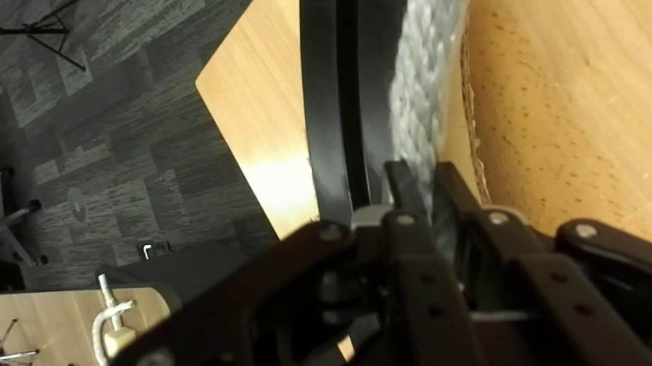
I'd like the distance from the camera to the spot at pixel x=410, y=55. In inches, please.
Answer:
6.3 in.
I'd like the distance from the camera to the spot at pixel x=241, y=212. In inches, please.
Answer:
74.4 in.
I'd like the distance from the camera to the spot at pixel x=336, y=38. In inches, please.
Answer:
10.0 in.
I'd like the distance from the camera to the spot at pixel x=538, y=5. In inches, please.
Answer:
10.0 in.
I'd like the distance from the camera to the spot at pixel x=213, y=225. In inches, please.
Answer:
80.1 in.
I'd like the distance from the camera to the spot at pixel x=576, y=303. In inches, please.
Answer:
3.5 in.
